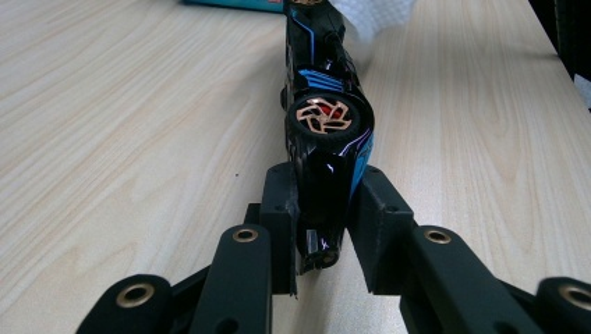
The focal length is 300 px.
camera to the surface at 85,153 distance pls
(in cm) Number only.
16.1
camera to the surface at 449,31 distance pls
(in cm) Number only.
28.6
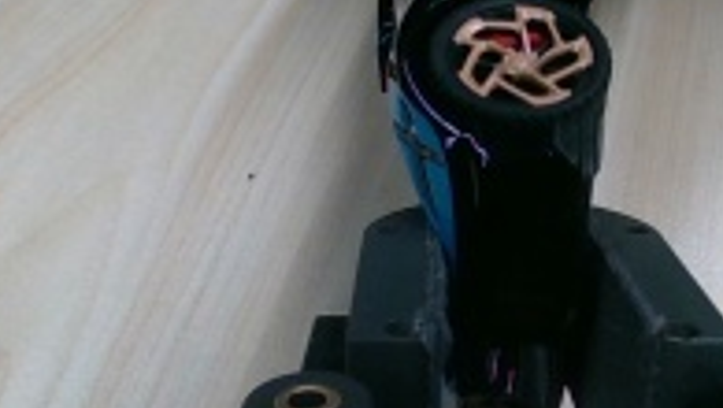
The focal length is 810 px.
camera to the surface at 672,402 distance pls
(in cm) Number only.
6.9
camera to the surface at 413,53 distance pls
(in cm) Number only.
8.1
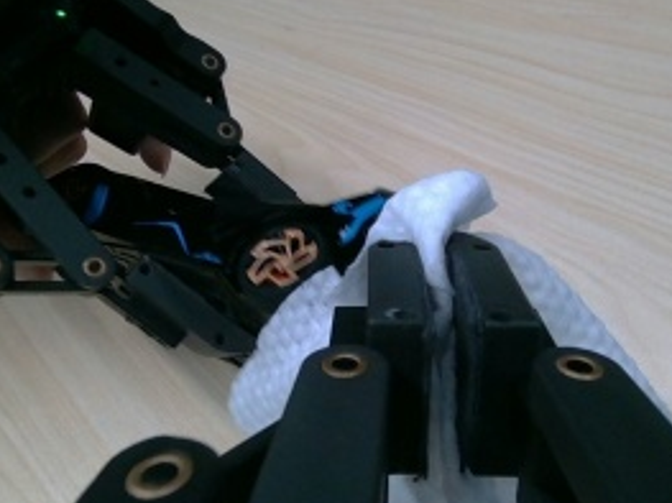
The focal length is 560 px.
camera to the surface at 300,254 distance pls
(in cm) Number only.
16.3
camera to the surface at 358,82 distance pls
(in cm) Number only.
31.3
